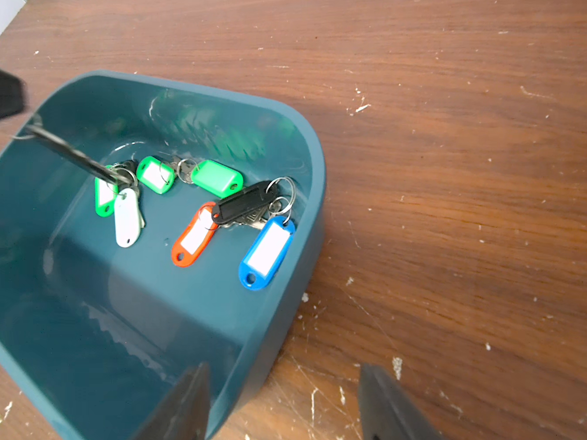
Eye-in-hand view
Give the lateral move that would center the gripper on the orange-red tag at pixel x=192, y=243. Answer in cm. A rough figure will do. left by 6
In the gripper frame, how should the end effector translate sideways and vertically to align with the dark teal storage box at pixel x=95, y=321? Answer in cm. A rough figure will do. left by 13 / down by 7
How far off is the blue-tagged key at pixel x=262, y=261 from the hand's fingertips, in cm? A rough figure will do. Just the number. 10
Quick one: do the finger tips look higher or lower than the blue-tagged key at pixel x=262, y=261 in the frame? lower
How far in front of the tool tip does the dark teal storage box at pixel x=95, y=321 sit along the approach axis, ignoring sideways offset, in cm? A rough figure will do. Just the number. 10
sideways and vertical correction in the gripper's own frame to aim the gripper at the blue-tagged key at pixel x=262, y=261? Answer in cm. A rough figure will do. left by 1 / down by 2
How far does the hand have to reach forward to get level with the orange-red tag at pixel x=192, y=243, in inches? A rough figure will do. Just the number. 5
